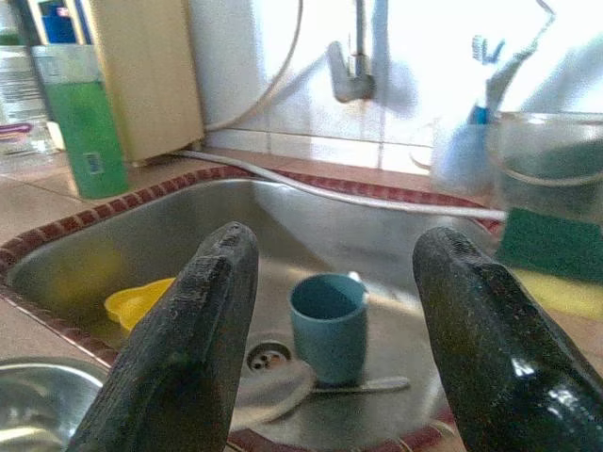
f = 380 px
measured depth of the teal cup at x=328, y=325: 34.3 centimetres
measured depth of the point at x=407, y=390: 36.9 centimetres
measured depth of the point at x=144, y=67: 51.8 centimetres
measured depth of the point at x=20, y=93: 64.6 centimetres
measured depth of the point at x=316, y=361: 37.2 centimetres
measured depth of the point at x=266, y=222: 54.3 centimetres
